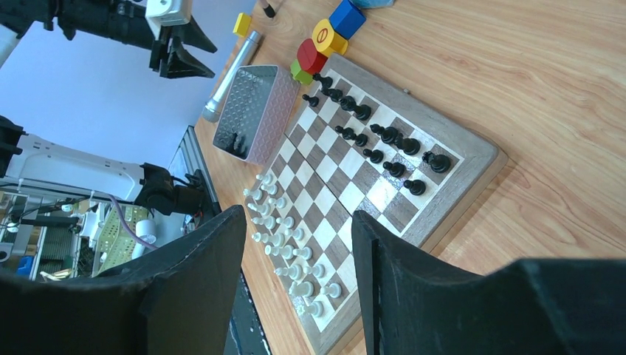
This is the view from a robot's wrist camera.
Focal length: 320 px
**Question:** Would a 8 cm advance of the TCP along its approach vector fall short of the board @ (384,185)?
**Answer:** yes

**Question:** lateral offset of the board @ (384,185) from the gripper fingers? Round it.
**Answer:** right: 9 cm

